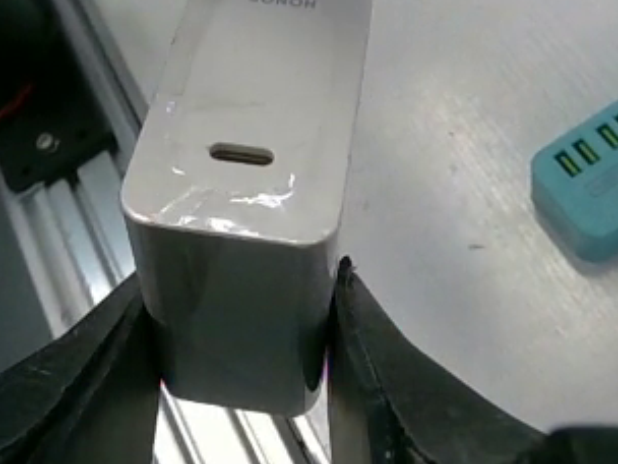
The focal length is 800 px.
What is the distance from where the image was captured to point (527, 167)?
387mm

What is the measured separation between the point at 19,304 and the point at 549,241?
0.28m

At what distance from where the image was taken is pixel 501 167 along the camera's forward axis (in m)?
0.39

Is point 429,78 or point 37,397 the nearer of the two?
point 37,397

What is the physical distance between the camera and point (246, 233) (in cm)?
9.8

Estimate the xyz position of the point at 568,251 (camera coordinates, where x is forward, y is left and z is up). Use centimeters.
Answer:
(36.9, -11.7, -0.8)

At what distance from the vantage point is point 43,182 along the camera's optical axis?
45.7cm

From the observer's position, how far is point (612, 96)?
1.269 ft

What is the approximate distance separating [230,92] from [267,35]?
0.040ft

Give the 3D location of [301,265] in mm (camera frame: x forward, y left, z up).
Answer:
(102, 1, -4)

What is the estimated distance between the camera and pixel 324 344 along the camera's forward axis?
0.13m

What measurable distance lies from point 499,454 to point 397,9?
0.40 meters

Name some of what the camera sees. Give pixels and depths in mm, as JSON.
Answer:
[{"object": "white usb charger", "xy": [246, 139], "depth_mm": 106}, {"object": "teal power strip", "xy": [600, 194], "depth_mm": 342}]

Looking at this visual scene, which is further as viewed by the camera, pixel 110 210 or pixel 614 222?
pixel 110 210

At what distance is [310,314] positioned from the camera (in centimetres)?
11.3

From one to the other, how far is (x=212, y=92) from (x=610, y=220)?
267mm

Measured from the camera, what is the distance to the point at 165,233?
10.0 cm

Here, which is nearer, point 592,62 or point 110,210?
point 592,62
